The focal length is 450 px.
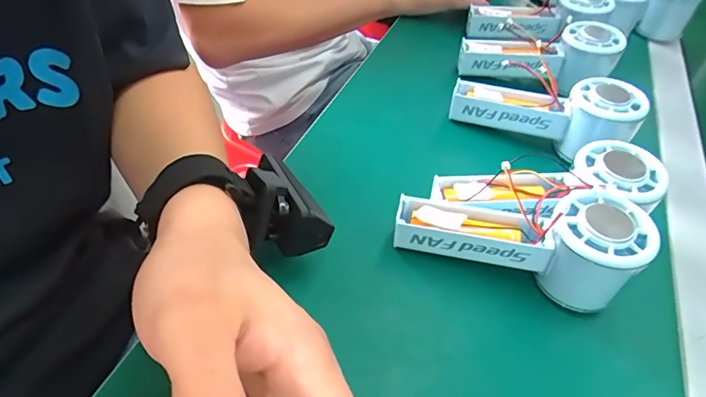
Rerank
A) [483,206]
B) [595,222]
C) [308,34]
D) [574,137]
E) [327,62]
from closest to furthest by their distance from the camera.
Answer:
[595,222]
[483,206]
[574,137]
[308,34]
[327,62]

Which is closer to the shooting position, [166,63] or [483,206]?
[483,206]

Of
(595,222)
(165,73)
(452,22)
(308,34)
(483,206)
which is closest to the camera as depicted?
(595,222)

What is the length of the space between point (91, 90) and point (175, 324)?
209 millimetres

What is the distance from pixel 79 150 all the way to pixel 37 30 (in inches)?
3.32

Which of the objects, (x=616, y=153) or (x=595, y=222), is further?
(x=616, y=153)

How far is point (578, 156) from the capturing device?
0.31 m

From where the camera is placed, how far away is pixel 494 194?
0.31 meters

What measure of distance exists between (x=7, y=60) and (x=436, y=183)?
0.27 meters

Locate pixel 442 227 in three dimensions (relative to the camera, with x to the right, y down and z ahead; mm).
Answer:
(57, 19, 284)

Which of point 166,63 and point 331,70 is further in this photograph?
point 331,70

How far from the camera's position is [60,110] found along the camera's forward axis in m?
0.28

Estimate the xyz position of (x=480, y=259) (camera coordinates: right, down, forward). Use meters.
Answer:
(0.084, 0.040, 0.297)

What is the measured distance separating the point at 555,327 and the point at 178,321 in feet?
0.79

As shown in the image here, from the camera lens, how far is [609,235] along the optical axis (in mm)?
253

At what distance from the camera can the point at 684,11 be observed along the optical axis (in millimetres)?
514

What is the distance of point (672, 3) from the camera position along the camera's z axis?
527mm

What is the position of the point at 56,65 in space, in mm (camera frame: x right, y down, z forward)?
(-178, -79, 268)

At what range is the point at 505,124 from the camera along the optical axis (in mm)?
395

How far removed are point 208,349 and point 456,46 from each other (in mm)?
450

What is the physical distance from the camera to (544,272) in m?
0.29

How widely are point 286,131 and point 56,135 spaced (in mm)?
462

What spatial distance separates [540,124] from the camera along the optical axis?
383 millimetres
